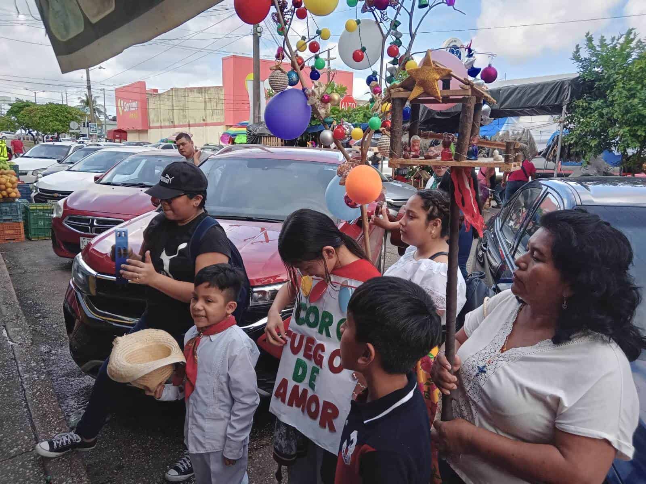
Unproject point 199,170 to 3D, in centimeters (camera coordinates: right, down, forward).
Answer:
(-71, -41, 251)

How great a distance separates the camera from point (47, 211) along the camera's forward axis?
8.34 m

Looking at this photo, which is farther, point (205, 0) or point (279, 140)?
point (279, 140)

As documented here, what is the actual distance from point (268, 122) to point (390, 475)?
1.64 metres

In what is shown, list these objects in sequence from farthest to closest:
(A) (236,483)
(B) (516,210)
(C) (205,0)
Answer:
(B) (516,210) > (A) (236,483) > (C) (205,0)

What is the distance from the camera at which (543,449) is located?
124 cm

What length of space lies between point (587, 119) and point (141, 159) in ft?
28.8

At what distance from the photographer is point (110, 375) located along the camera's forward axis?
213 cm

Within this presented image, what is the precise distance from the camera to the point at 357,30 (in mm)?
2434

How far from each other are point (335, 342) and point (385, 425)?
0.57 m

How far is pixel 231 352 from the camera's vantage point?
7.02ft

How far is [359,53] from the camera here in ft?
7.72

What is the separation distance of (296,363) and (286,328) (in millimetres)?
220

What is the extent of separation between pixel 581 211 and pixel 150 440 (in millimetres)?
2878

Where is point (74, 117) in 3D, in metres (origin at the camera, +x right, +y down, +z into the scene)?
(-29.52, -14.82, 51.97)

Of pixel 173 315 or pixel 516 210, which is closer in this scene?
pixel 173 315

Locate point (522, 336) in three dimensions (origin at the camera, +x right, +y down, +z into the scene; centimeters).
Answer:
(66, 31, 145)

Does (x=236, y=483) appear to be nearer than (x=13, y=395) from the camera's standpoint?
Yes

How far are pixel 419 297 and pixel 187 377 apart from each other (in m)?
1.37

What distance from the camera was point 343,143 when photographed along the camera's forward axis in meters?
2.72

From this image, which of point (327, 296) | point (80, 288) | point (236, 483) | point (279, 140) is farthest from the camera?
point (279, 140)

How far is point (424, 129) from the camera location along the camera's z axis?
9211 mm

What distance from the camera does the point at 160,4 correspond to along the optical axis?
1.66m
